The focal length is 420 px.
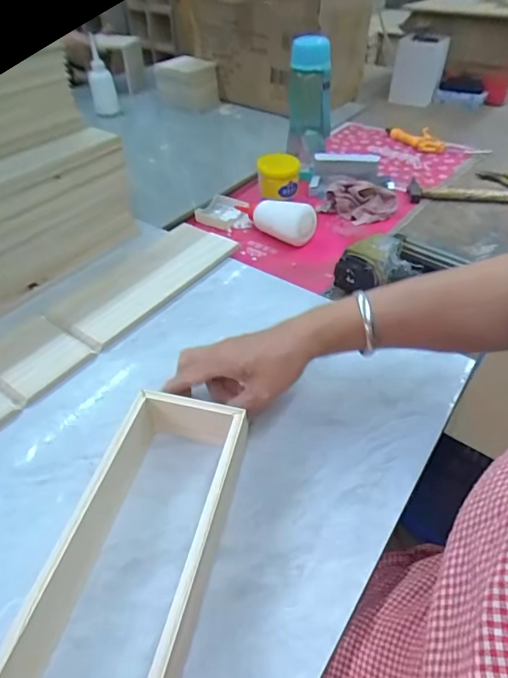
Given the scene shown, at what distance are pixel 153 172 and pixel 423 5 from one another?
921 millimetres

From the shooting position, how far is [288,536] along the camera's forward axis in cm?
34.9

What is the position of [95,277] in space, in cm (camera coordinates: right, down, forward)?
(-22.7, -8.8, 60.5)

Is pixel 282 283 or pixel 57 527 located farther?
pixel 282 283

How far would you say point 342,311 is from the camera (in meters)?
0.382

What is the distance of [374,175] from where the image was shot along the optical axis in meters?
0.843

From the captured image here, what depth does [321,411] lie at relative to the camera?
439 millimetres

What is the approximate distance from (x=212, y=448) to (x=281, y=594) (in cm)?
13.9

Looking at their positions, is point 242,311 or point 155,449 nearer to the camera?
point 155,449

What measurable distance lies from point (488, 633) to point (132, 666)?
25.0 centimetres

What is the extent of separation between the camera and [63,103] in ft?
1.988

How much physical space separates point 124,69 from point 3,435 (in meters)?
1.197

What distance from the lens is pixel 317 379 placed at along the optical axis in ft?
1.535

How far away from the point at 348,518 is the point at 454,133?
105.9 cm

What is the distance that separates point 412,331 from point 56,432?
355 mm

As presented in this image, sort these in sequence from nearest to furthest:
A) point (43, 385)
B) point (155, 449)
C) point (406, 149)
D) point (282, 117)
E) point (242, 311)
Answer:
1. point (155, 449)
2. point (43, 385)
3. point (242, 311)
4. point (406, 149)
5. point (282, 117)

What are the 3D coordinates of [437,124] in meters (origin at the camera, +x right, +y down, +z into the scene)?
(0.490, -0.572, 1.129)

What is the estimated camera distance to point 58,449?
0.410 metres

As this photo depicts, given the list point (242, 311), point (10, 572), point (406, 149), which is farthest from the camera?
point (406, 149)

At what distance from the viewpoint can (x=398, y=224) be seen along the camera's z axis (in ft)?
2.391

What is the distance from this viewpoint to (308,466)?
1.299 ft

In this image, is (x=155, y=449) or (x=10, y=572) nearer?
(x=10, y=572)

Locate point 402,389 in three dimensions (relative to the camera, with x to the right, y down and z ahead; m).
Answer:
(0.159, 0.054, 0.455)
